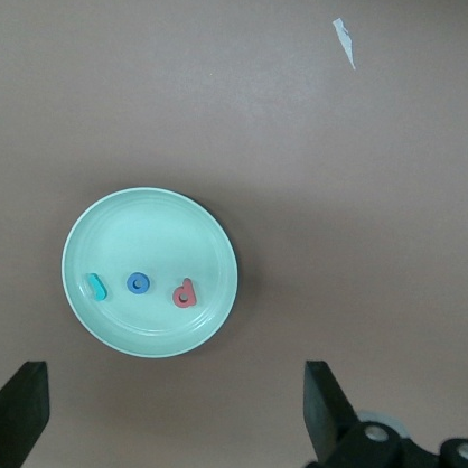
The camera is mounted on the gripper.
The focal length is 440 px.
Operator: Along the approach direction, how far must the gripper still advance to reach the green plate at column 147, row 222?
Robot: About 33.4 cm
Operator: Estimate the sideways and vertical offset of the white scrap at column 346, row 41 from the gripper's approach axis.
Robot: Right by 15.7 cm, up by 20.7 cm
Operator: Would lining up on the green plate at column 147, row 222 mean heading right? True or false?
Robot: False
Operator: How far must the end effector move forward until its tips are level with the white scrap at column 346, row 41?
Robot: About 30.3 cm
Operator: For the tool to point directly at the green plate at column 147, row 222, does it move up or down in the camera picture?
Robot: Up
